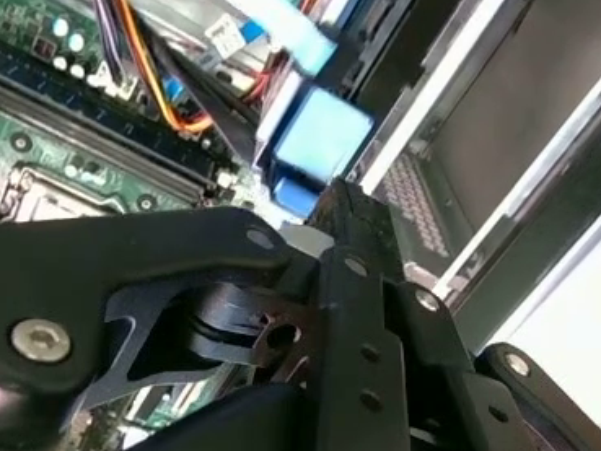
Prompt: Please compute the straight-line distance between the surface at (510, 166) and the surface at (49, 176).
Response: Estimated: 24.9 centimetres.

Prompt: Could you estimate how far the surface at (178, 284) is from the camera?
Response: The camera is 9.8 centimetres from the surface at (178, 284).

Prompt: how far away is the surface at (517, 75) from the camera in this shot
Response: 30.0 centimetres.

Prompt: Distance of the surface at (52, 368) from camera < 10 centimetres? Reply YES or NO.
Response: YES

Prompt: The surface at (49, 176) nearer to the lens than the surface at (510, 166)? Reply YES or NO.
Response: NO

